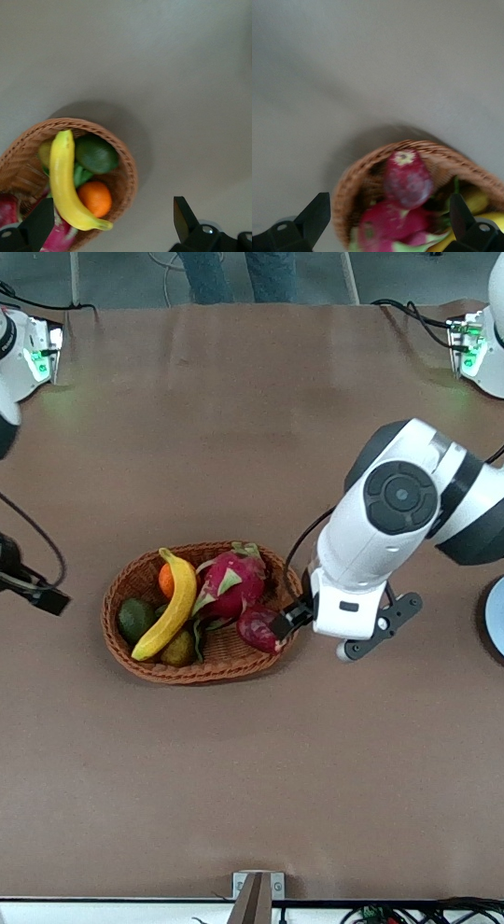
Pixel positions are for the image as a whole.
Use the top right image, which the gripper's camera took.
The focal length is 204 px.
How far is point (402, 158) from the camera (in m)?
0.273
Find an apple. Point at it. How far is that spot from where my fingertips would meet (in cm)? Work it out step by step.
Where the fingertips would meet: pixel (389, 205), depth ≈ 16.4 cm
Apple: pixel (407, 178), depth ≈ 26.6 cm
Ahead = object depth - fingertip depth = 26.6 - 16.4 = 10.2 cm
Right of the fingertips ≈ 1.7 cm
Down from the fingertips ≈ 0.4 cm
Distance = √(ahead² + right² + down²) = √(10.2² + 1.7² + 0.4²) = 10.3 cm
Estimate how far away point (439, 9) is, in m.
0.314
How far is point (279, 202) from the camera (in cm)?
35.8
